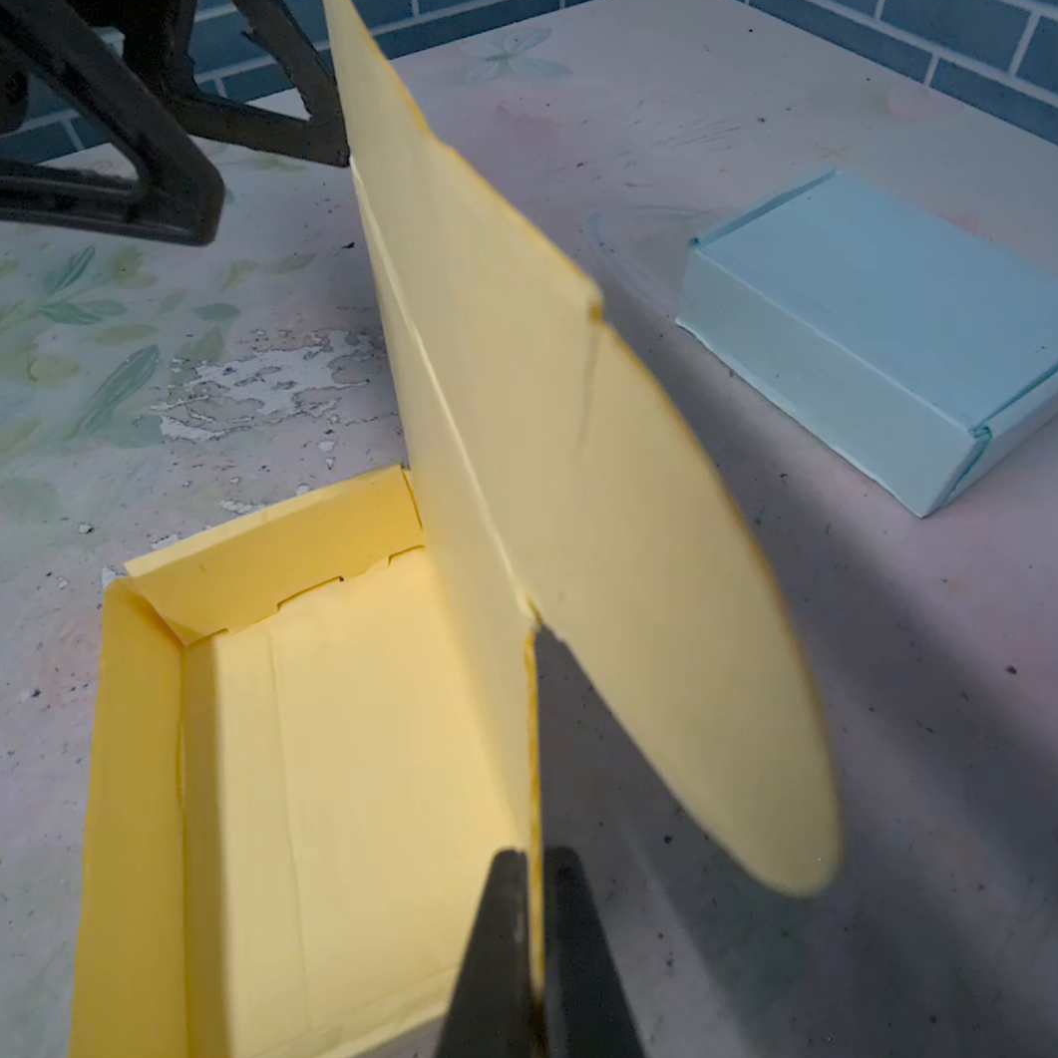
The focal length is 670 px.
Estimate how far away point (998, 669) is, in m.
0.23
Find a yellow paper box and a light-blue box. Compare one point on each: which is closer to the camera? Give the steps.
Yellow paper box: pixel (313, 753), depth ≈ 22.9 cm
Light-blue box: pixel (918, 345), depth ≈ 27.0 cm
Depths: 22.9 < 27.0
Closer to the camera: yellow paper box
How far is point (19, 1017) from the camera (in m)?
0.19
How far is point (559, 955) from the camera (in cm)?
7.2
